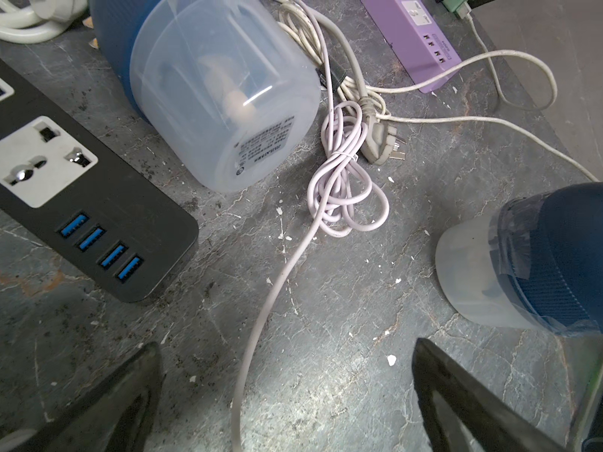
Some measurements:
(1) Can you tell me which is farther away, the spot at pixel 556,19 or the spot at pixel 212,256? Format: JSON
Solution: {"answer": "spot at pixel 556,19"}
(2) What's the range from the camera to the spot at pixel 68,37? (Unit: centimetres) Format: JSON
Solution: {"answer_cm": 15.8}
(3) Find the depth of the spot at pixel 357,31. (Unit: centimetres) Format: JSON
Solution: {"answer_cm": 28.9}
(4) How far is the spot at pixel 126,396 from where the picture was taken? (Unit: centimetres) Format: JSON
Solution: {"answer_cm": 7.5}
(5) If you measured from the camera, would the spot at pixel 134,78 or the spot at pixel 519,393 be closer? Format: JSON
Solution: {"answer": "spot at pixel 134,78"}
